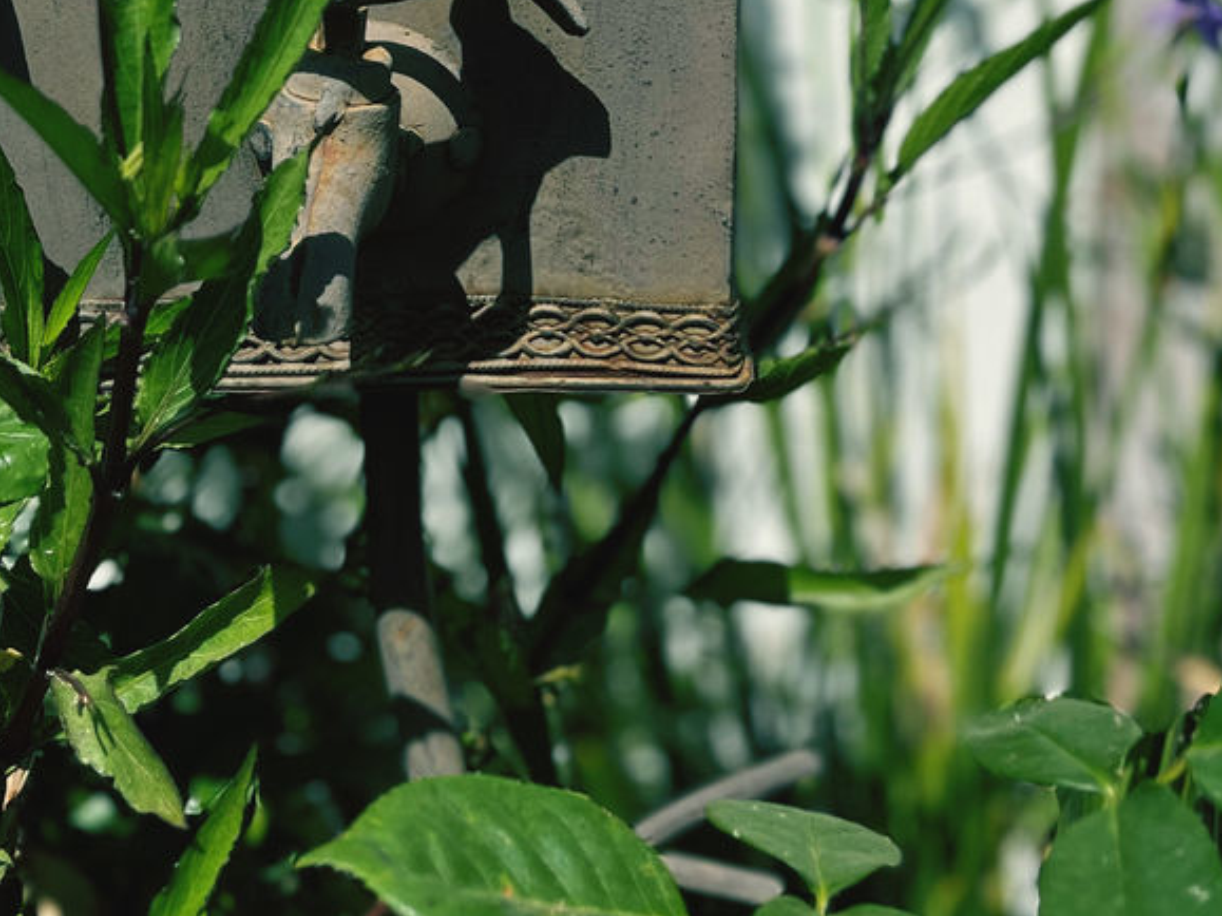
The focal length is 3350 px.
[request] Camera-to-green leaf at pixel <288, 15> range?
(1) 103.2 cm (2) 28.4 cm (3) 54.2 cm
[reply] (3) 54.2 cm
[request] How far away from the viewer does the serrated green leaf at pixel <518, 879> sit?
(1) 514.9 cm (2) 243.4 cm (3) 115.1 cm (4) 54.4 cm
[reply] (4) 54.4 cm
